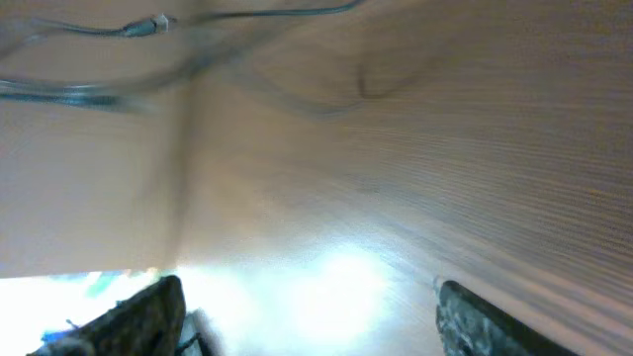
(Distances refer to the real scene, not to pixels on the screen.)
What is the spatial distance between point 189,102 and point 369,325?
28.96 inches

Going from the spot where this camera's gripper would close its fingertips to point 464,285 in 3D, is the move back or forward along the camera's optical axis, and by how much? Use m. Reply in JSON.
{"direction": "forward", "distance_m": 0.068}

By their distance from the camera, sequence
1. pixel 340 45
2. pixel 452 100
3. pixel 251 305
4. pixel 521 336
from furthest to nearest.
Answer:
pixel 251 305, pixel 340 45, pixel 452 100, pixel 521 336

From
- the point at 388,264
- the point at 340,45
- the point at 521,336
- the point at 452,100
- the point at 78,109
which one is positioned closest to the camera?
the point at 521,336

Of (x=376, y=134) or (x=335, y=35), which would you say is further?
(x=335, y=35)

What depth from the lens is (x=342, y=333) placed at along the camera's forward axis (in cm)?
24.6

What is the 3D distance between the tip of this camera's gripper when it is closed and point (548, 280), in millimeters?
105

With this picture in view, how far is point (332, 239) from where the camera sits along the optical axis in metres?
0.263

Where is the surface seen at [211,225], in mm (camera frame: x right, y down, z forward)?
(-186, 89, 582)

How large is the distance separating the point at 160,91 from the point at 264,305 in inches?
28.93

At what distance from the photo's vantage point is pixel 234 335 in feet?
1.485

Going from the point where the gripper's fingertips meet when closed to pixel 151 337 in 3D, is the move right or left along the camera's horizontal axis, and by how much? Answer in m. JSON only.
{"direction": "left", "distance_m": 0.039}

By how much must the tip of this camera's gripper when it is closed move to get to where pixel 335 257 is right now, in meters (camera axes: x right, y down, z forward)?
(0.018, 0.030, 0.163)

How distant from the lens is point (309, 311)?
0.288 meters

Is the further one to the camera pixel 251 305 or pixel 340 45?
pixel 251 305

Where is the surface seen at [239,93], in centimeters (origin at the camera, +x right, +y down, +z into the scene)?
(-10.9, -12.4, 47.6)

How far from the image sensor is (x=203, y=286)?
0.615 meters

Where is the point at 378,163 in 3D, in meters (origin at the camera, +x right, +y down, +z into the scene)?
(0.044, -0.009, 0.221)

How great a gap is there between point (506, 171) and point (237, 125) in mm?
391

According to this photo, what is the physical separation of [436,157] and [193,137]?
0.660 m

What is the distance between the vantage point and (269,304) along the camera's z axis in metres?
0.360

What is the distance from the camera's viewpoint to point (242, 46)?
471 mm

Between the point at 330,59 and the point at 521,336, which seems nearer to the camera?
the point at 521,336

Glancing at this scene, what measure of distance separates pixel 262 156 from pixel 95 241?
0.733 meters

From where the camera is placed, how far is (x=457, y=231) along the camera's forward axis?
16.8 centimetres

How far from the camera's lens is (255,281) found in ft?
1.300

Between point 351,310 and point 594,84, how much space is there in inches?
7.67
